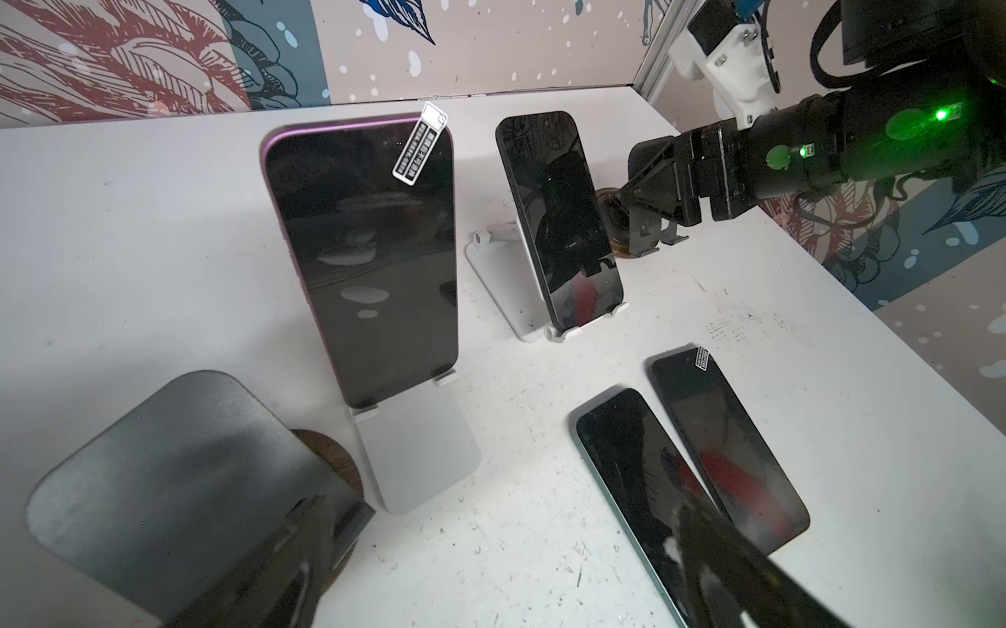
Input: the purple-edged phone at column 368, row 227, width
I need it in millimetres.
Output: 70 millimetres.
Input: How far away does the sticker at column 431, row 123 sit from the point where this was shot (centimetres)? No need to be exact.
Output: 14 centimetres.
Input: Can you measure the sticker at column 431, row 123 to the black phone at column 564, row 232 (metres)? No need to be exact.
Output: 0.14 metres.
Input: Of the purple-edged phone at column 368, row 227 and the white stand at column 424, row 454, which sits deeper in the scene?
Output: The white stand.
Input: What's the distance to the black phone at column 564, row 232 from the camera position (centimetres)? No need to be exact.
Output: 26 centimetres.
